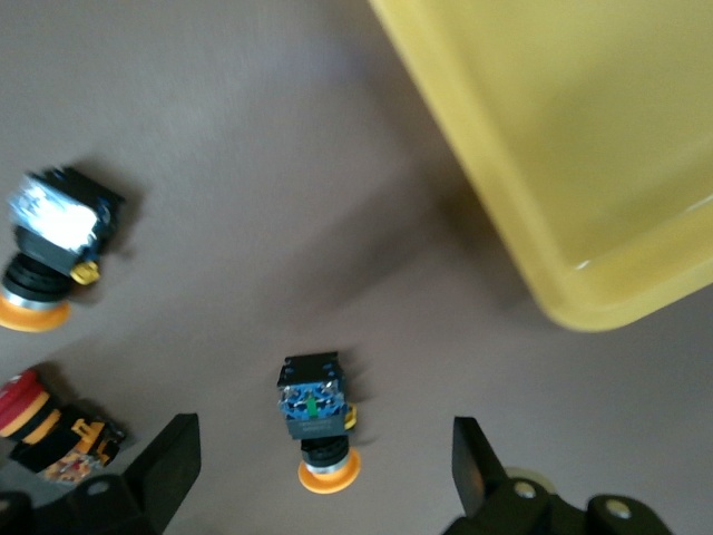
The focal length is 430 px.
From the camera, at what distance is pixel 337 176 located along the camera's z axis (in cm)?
21.7

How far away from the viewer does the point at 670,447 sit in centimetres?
28.8

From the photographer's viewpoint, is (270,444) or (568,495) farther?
(568,495)

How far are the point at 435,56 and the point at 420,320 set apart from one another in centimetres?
13.9

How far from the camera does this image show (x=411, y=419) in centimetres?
27.8

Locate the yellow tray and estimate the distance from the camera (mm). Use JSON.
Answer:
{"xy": [579, 134], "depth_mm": 209}

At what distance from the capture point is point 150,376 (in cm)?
26.5

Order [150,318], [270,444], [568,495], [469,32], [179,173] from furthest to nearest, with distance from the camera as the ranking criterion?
[568,495], [270,444], [150,318], [179,173], [469,32]

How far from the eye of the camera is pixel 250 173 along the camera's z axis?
217mm

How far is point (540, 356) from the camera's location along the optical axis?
25.9 cm

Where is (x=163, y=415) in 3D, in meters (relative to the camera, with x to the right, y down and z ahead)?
(-0.126, 0.094, 0.276)

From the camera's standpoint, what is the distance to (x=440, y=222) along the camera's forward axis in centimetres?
22.6

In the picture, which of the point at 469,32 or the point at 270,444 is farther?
the point at 270,444

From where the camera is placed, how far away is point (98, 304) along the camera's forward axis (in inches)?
9.68

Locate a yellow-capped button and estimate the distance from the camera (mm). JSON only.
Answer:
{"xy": [318, 418], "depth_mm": 239}

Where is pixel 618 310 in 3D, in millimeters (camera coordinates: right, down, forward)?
(131, 21, 215)

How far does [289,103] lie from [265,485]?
25.2 cm

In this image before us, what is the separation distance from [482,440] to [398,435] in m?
0.17

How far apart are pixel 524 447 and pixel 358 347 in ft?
0.45
